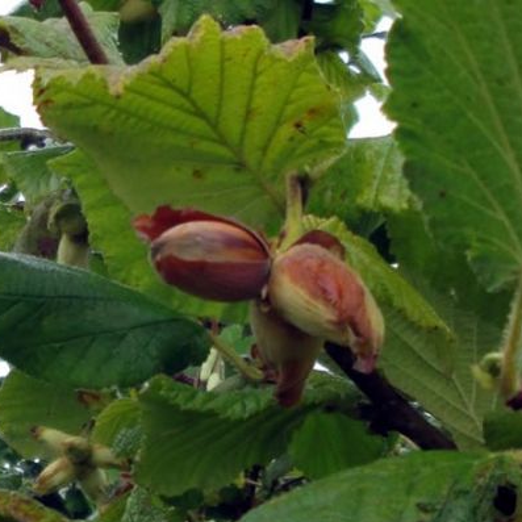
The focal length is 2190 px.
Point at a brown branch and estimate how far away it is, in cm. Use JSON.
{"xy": [391, 404], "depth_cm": 53.3}
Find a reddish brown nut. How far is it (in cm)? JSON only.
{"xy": [207, 254], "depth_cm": 47.5}
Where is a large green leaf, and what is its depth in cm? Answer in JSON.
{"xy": [201, 122], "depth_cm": 53.1}
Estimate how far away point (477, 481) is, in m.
0.473
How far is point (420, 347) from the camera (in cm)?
53.3
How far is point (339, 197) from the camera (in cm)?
55.0
